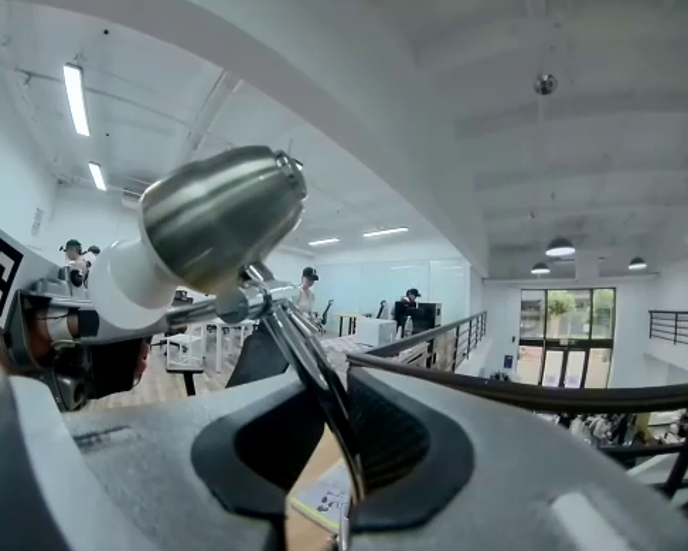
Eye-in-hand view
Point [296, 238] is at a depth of 5.8 m.
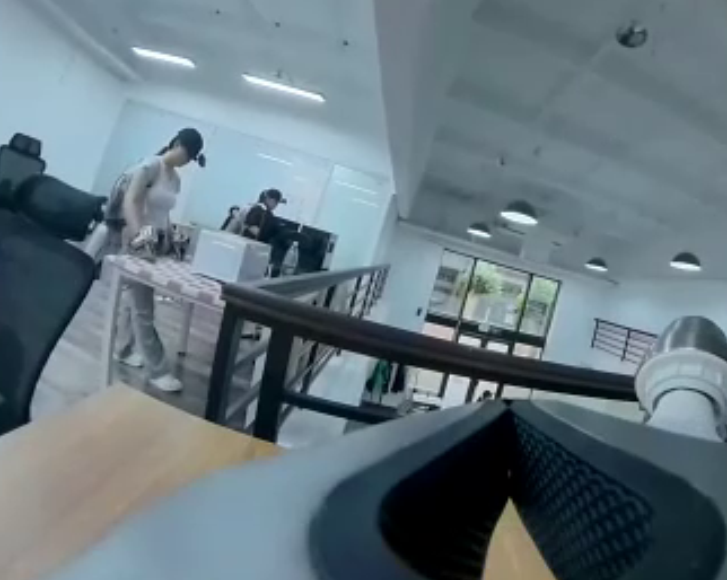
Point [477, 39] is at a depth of 2.9 m.
